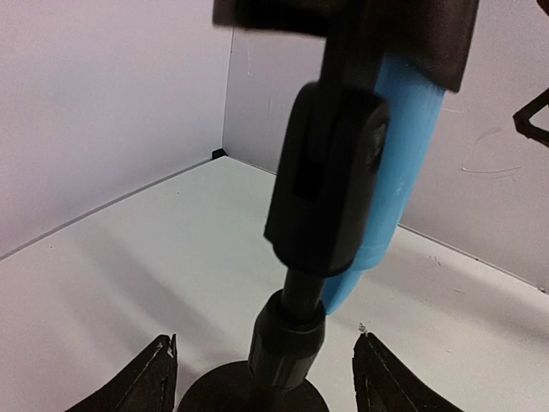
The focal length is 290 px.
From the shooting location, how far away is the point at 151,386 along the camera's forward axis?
68mm

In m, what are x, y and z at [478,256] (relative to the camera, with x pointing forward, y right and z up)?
(0.390, 0.350, -0.091)

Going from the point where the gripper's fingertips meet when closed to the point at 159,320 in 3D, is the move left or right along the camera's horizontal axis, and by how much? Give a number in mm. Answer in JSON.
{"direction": "left", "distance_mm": 95}

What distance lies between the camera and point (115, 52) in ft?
1.063

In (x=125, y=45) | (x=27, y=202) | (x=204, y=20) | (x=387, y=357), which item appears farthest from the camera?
(x=204, y=20)

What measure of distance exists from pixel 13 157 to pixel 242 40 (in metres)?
0.430

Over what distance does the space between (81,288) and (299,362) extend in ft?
0.851

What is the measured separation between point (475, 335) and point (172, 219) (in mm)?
395

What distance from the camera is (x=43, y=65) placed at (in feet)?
0.810

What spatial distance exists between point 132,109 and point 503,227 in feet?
1.974

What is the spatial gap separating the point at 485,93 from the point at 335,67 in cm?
41.8

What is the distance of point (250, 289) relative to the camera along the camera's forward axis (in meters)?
0.284

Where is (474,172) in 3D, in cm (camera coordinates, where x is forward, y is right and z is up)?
(36.0, 31.2, 4.3)

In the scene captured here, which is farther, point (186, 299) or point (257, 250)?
point (257, 250)

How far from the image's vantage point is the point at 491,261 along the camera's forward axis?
378mm

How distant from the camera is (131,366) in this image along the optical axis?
68 mm

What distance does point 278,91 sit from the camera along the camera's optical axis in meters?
0.495

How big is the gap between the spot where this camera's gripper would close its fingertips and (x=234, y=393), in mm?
115

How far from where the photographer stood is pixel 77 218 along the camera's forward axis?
365 mm

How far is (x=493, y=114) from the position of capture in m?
0.317

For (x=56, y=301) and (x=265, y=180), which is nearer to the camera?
(x=56, y=301)

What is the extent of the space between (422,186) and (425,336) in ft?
0.816

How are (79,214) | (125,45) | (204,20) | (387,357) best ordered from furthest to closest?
1. (204,20)
2. (79,214)
3. (125,45)
4. (387,357)

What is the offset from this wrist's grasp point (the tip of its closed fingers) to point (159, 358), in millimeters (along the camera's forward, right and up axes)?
(-17, -32, 5)

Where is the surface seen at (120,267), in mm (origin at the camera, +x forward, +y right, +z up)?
(282, -157, -71)

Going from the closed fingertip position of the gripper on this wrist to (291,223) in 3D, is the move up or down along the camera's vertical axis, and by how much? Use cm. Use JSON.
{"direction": "up", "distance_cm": 4.8}

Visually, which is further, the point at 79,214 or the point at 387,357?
the point at 79,214
